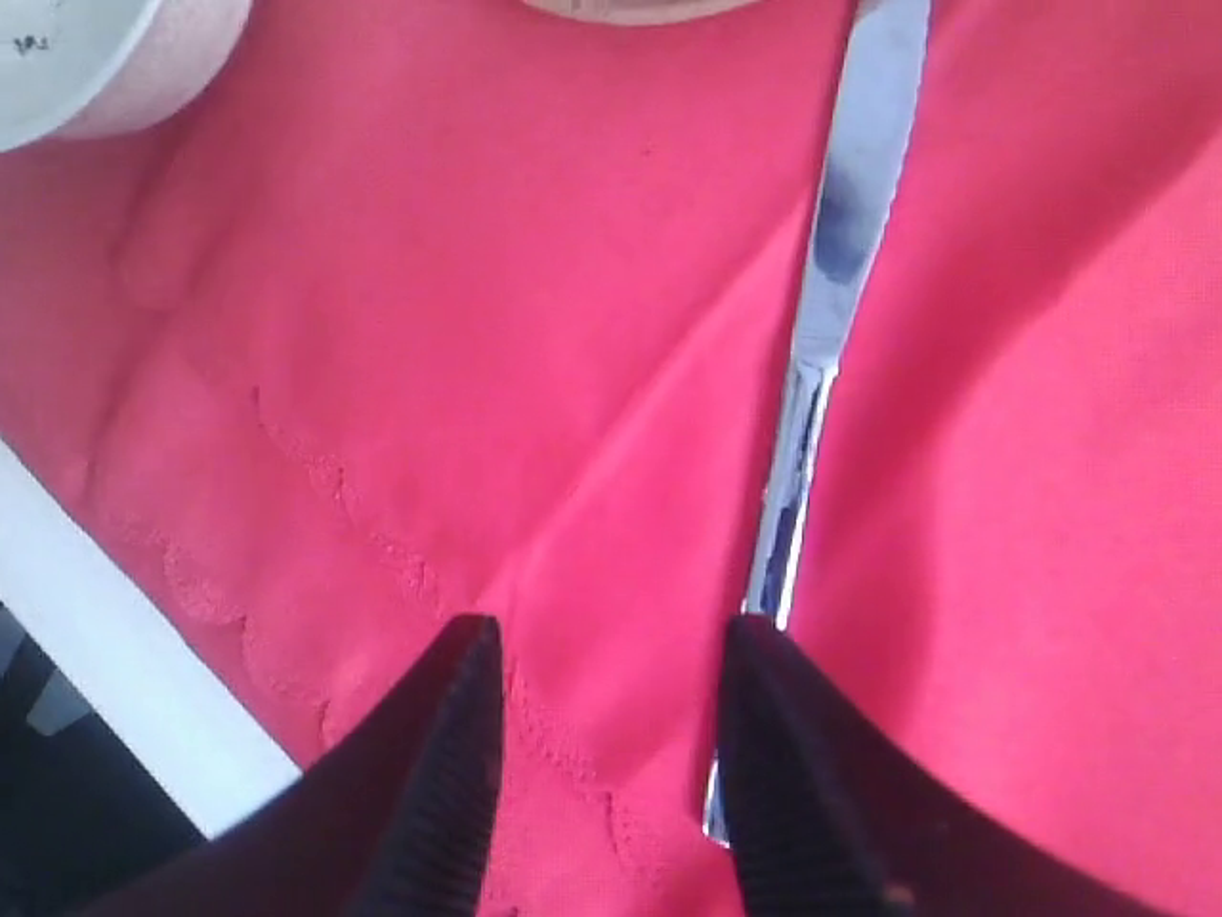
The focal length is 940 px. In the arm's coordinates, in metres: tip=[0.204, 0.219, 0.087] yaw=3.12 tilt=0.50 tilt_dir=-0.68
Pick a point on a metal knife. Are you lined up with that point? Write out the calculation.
Metal knife: at (884, 58)
Going straight down, the gripper lands at: (777, 552)
Error right in the picture ≈ 0.018 m
Error up in the picture ≈ 0.108 m
Picture right, in the arm's axes = (cos(yaw), sin(yaw)) = (cos(3.12), sin(3.12)) = (-1.000, 0.022)
Picture up, in the arm's axes = (-sin(yaw), cos(yaw)) = (-0.022, -1.000)
Move = error right × picture right + error up × picture up = 0.018 × (-1.000, 0.022) + 0.108 × (-0.022, -1.000) = (-0.020, -0.108) m
New position = tip + move = (0.204, 0.219) + (-0.020, -0.108) = (0.184, 0.111) m
Length of the move = √((-0.020)² + (-0.108)²) = 0.110 m
Lined up (within 0.02 m)? 0.110 ≥ 0.02, so no
